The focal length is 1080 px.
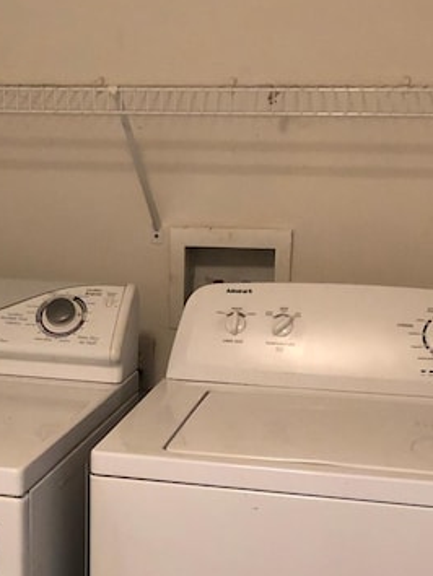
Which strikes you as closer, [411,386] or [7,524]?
[7,524]

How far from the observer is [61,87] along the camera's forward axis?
2102 millimetres

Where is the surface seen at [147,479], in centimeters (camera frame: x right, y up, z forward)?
(-10, -28, 154)

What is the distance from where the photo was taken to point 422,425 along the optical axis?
177 cm

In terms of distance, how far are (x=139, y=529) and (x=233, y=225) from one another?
2.92ft

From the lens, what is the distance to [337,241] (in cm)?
226

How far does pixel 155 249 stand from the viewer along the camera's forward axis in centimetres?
232

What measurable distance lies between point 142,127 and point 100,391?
62 cm

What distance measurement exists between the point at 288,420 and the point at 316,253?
59 centimetres

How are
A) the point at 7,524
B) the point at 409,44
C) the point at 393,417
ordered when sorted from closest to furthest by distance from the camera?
the point at 7,524 → the point at 393,417 → the point at 409,44

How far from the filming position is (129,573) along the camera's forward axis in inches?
61.5

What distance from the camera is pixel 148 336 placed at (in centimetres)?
234

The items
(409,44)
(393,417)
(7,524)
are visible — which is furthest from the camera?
(409,44)

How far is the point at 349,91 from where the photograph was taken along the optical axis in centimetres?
215

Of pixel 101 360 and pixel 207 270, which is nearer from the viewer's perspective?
pixel 101 360

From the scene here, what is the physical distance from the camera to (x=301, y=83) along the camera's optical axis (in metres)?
2.23

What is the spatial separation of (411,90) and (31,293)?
79 cm

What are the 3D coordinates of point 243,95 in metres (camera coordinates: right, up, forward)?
(0.05, 0.38, 2.26)

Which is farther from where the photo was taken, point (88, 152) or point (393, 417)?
point (88, 152)

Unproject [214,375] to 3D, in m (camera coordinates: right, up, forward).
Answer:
(0.00, -0.16, 2.03)

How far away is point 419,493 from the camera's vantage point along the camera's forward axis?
1.48 metres

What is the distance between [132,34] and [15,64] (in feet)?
0.84

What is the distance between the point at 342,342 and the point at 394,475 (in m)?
0.55
